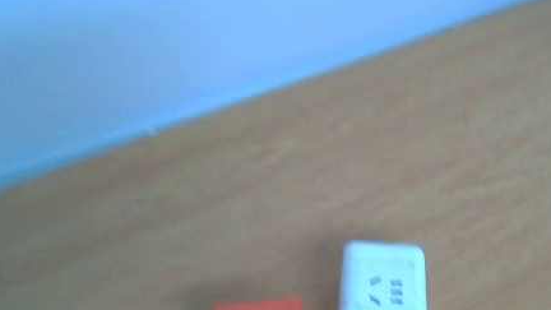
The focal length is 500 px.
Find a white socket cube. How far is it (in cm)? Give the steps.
Position in the image: (383, 288)
Edge pixels: (341, 291), (427, 296)
Size in the image = √((427 − 341)² + (296 − 291)²) = 86 px
True size ≈ 5.7 cm
Depth = focal length × true size / size in the image = 500 × 5.7 / 86 = 33.1 cm
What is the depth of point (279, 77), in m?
0.494
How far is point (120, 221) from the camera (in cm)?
41.9
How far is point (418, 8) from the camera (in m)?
0.505
